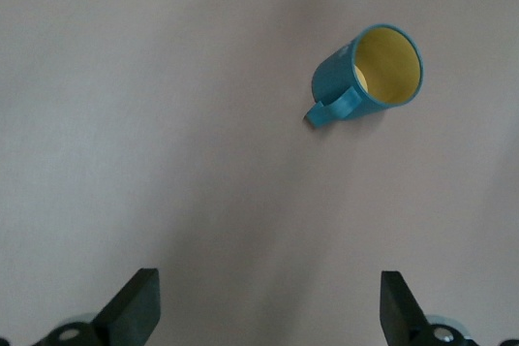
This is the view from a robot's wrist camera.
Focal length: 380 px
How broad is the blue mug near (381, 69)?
69 mm
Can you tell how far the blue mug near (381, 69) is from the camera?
406 mm
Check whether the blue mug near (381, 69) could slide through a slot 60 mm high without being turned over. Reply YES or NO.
NO
